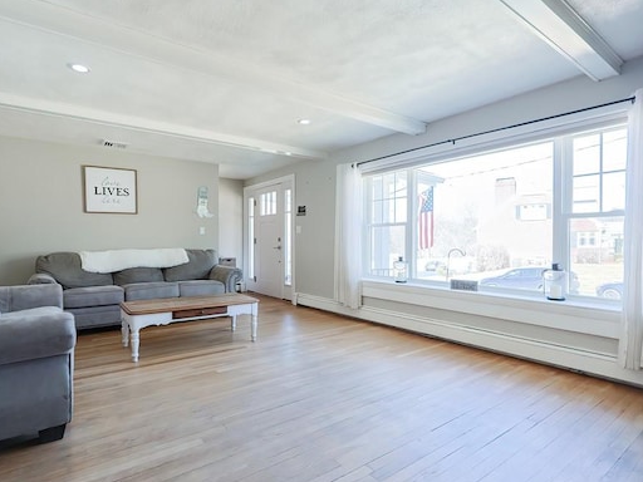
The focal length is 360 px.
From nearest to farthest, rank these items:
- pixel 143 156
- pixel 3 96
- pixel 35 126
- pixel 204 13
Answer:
1. pixel 204 13
2. pixel 3 96
3. pixel 35 126
4. pixel 143 156

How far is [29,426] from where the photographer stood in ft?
5.32

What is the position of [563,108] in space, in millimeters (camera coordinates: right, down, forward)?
(1932, -1068, 3104)

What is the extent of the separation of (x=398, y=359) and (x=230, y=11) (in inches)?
112

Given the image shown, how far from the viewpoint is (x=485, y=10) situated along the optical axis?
2136 millimetres

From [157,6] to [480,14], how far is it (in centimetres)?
183

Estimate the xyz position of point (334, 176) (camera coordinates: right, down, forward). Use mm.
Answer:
(166, -915, 5174)

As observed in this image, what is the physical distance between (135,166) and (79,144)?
715 millimetres

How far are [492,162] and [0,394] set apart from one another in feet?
13.5

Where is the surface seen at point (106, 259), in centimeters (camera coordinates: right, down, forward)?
(-274, 23, 439)

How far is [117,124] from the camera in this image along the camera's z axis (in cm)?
359

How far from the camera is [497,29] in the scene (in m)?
2.32

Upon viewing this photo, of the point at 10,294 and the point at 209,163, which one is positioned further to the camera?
the point at 209,163

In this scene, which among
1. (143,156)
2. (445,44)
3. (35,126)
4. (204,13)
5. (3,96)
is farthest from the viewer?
(143,156)

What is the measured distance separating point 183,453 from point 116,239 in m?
3.99

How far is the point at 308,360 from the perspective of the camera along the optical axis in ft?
10.1

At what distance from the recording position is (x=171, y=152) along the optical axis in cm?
498

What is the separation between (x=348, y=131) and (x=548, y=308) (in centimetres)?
264

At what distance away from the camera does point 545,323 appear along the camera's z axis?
3169mm

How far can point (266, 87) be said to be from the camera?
282 cm

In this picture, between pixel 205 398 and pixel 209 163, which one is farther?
pixel 209 163

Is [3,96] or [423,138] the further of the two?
[423,138]

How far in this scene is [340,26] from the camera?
2217mm
